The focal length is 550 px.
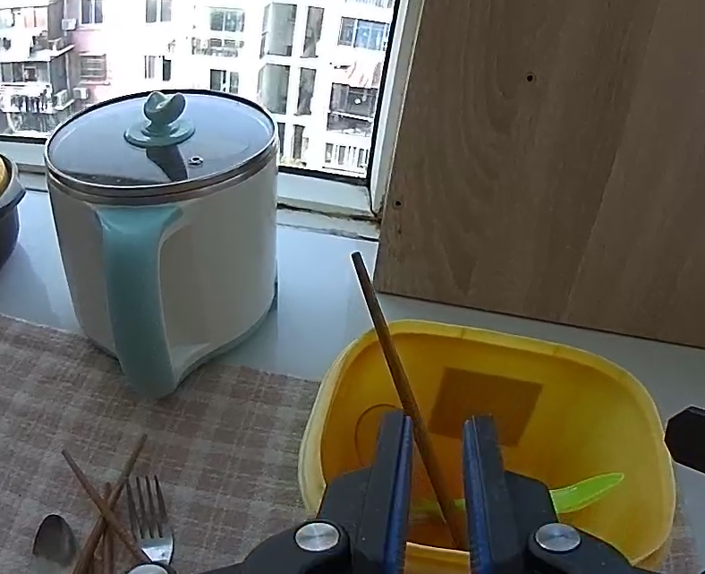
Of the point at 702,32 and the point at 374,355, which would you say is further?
the point at 702,32

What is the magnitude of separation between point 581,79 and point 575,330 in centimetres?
22.7

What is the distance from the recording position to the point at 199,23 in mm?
508

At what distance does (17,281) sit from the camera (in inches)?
17.50

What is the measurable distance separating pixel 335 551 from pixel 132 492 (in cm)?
28.2

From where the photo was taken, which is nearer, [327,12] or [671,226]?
[671,226]

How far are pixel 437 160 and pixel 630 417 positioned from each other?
10.30 inches

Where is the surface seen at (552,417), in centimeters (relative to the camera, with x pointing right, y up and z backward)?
(10.0, -6.7, -26.2)

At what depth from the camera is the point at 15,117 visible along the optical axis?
59.3 cm

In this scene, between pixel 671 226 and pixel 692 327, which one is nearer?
pixel 671 226

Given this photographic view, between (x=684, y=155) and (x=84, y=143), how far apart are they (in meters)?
0.458

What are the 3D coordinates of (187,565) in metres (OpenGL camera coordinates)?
(-0.099, -0.156, -0.277)

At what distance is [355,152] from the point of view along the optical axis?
57.2cm

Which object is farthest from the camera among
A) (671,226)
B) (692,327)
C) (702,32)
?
(692,327)

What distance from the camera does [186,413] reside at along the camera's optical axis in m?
0.361

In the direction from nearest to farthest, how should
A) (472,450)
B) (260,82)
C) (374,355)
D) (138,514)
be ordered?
(472,450), (374,355), (138,514), (260,82)

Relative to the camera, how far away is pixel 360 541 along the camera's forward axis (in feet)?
0.267

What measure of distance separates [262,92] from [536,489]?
52.8 centimetres

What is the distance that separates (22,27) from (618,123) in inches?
25.48

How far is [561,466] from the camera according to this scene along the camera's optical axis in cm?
27.3

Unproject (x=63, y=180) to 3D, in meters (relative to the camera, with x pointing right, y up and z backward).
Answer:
(-0.180, 0.064, -0.302)

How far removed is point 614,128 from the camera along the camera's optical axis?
38.6 centimetres

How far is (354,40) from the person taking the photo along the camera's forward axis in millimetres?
500
